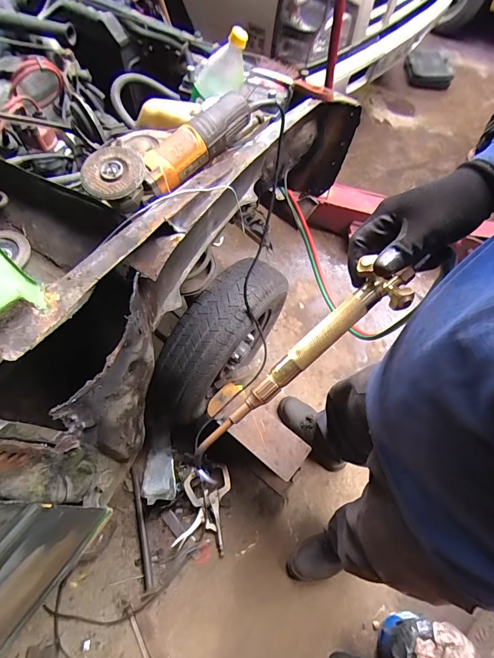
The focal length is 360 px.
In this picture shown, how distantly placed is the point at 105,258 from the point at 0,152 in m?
0.654

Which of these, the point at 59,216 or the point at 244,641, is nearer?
the point at 59,216

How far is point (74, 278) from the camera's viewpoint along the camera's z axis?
0.434m

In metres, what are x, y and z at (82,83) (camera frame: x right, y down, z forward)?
(-0.438, -0.652, 0.961)

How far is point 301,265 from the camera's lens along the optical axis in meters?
1.940

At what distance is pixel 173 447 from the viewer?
51.05 inches

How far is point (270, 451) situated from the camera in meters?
1.076

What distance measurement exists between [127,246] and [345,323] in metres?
0.292

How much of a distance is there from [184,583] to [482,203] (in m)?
1.246

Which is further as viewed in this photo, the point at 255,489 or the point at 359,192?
the point at 359,192

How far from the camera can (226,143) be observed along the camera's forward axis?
603mm

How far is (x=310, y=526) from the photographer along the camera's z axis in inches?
47.72

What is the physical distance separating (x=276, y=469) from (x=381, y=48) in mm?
2456

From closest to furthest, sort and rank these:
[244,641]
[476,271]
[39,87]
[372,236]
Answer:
[476,271] → [372,236] → [39,87] → [244,641]

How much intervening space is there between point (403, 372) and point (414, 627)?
95.2 centimetres

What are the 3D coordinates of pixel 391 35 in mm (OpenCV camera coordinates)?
(860, -1748, 2153)

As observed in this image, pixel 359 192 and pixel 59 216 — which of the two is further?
pixel 359 192

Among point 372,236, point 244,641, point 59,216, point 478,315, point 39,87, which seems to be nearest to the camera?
point 478,315

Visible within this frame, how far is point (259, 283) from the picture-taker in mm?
970

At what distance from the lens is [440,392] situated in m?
0.301

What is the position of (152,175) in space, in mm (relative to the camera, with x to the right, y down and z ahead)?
(-132, -216, 508)

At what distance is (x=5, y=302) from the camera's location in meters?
0.373

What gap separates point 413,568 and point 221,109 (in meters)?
0.725
